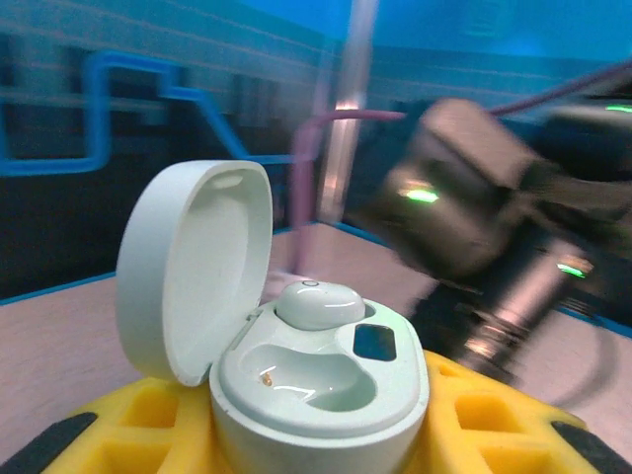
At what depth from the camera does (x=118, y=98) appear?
0.508m

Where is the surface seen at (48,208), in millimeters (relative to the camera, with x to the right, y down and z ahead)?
(-338, -35, 481)

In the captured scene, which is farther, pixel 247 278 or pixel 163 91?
pixel 163 91

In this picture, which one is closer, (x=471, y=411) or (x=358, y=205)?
(x=471, y=411)

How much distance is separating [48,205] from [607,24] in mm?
864

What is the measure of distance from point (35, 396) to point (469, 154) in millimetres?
391

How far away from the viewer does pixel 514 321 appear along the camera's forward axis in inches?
7.03

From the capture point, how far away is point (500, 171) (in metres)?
0.166

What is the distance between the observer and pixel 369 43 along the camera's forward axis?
843 millimetres

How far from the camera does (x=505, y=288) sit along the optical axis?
18.1 centimetres

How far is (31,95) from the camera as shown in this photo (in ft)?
1.420

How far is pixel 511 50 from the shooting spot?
689 millimetres

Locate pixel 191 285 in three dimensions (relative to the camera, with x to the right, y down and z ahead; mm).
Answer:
(-24, 10, 74)

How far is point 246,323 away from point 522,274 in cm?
14.7

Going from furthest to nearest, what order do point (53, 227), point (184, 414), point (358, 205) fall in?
point (53, 227) > point (358, 205) > point (184, 414)

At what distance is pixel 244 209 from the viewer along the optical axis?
0.319ft

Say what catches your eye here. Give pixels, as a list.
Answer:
- open charging case (326,405)

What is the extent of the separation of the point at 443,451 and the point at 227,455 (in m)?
0.034
